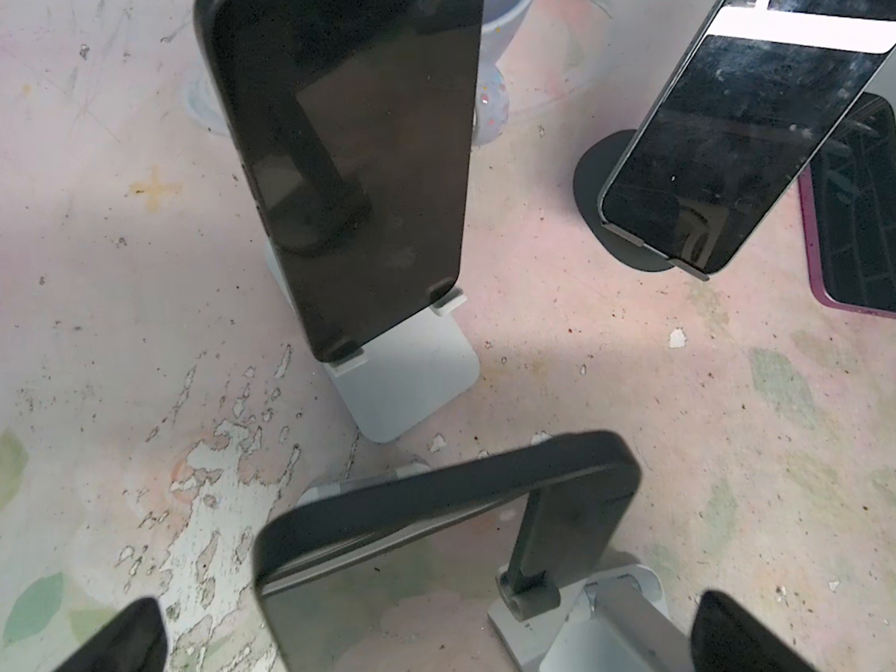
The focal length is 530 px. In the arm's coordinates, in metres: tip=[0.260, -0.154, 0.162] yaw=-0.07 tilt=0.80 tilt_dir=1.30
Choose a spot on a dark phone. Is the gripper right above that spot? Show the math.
Dark phone: at (861, 249)
Going straight down, the gripper lands at: (412, 611)
Gap right in the image ≈ 0.305 m
Gap up in the image ≈ 0.149 m
Image right, in the arm's axes = (cos(yaw), sin(yaw)) = (cos(-0.07), sin(-0.07)) = (0.998, -0.070)
Image up, in the arm's axes = (-sin(yaw), cos(yaw)) = (0.070, 0.998)
Move = gap right × image right + gap up × image up = 0.305 × (0.998, -0.070) + 0.149 × (0.070, 0.998) = (0.315, 0.127) m
Goal = tip + move = (0.260, -0.154) + (0.315, 0.127) = (0.575, -0.027) m
Distance to move = √(0.315² + 0.127²) = 0.340 m
Lined up (within 0.02 m)? 0.340 ≥ 0.02, so no
